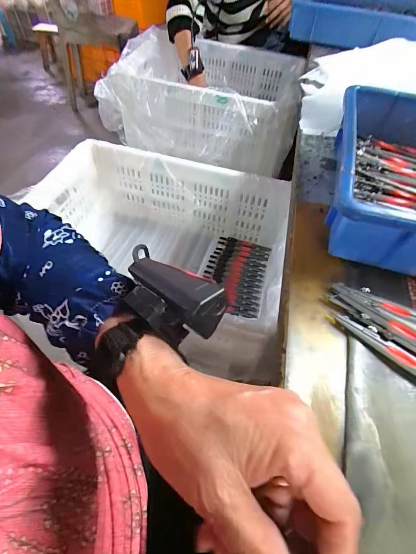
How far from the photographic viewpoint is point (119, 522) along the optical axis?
0.235m

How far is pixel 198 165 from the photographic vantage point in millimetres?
604

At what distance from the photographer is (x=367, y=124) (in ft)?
1.381

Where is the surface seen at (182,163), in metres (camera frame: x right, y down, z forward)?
(-0.052, -0.234, 0.610)

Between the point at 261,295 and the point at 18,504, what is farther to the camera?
the point at 261,295

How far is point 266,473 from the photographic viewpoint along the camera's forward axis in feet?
0.429

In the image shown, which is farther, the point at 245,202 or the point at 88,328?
the point at 245,202

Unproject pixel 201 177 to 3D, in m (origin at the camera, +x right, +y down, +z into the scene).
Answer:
(-0.014, -0.206, 0.617)

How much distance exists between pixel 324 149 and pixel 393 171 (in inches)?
4.44

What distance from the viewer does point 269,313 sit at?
1.394 feet

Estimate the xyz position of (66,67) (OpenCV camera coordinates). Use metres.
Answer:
(-0.868, -1.285, 1.816)

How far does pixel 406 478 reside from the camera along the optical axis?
198 millimetres

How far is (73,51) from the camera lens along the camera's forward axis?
1661mm

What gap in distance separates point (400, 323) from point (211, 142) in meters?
0.703

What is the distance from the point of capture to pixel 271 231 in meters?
0.688

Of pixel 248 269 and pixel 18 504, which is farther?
pixel 248 269

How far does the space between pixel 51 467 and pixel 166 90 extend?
0.817 metres

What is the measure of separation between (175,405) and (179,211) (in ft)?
2.038

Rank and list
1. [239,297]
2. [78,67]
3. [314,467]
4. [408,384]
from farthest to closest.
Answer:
[78,67]
[239,297]
[408,384]
[314,467]

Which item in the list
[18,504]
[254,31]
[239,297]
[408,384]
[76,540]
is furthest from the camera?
[254,31]

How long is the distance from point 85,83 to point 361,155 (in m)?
1.951

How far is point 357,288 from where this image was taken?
0.282 meters

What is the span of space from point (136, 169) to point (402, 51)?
2.032ft
